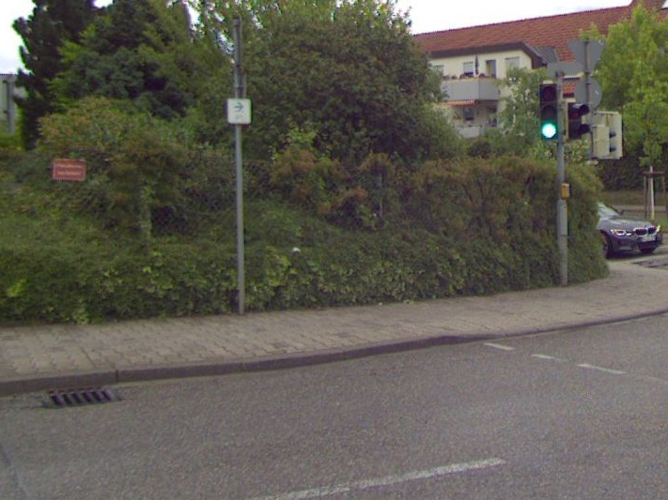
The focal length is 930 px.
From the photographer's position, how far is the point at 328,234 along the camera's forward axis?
11086mm

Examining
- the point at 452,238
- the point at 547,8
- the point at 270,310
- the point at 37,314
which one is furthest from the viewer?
the point at 547,8

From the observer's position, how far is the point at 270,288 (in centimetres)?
1046

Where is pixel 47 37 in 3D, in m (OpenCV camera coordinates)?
(-6.56, -4.74, 21.95)

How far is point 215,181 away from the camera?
11564 millimetres

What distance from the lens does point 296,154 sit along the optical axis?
1055cm

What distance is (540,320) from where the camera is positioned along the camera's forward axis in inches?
392

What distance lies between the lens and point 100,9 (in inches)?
847

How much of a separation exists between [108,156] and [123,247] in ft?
2.94

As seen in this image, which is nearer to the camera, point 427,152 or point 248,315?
point 248,315

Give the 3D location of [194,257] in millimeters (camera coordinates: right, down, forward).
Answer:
(-1439, 58, 9990)

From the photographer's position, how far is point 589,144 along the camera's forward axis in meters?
17.6

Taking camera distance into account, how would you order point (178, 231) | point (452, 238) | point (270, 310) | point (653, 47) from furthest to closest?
point (653, 47)
point (452, 238)
point (178, 231)
point (270, 310)

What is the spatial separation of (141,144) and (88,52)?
10.4 m

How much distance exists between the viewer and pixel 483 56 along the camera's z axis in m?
57.4

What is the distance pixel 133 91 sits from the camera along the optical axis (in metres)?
18.7

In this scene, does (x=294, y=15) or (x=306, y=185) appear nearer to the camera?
(x=306, y=185)

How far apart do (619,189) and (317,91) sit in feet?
113

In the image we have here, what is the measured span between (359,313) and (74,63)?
1226cm

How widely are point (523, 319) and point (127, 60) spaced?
11.7 m

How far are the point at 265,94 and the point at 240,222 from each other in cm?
217

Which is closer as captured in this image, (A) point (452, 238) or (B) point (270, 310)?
(B) point (270, 310)

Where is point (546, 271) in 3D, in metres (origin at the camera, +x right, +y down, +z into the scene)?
(3.12, 0.32, 13.41)
